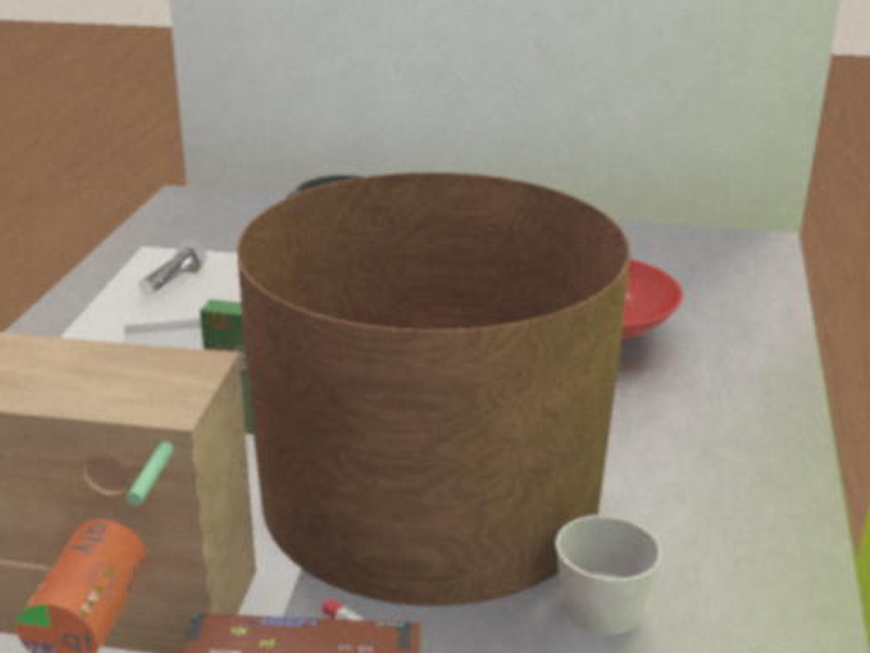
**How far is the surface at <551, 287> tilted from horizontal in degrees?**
89

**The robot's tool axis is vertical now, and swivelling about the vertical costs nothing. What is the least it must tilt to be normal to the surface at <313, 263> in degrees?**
89

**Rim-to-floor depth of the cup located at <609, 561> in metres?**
0.035

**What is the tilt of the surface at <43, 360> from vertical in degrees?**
90

